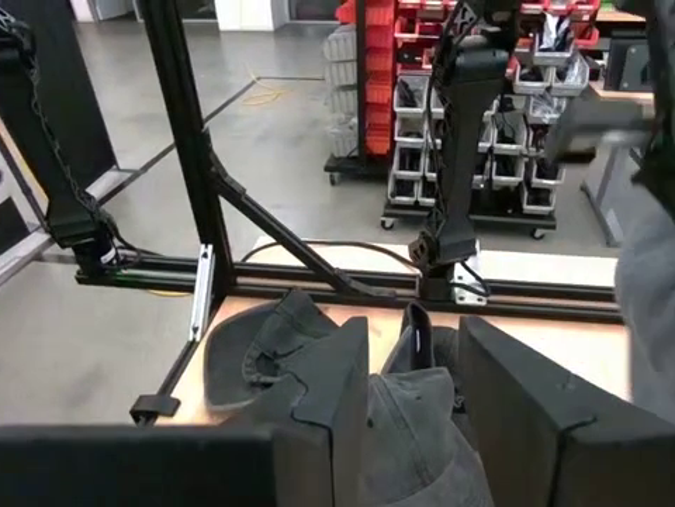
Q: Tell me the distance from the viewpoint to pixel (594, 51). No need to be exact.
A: Approximately 7 ft
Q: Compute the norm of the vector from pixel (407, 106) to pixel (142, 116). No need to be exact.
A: Approximately 9 ft
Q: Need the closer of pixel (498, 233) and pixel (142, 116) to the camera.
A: Pixel (498, 233)
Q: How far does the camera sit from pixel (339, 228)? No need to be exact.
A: Approximately 8 ft
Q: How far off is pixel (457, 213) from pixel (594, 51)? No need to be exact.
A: Approximately 7 ft
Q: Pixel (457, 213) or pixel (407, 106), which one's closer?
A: Pixel (457, 213)
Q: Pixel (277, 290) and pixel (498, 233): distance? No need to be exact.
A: Approximately 6 ft
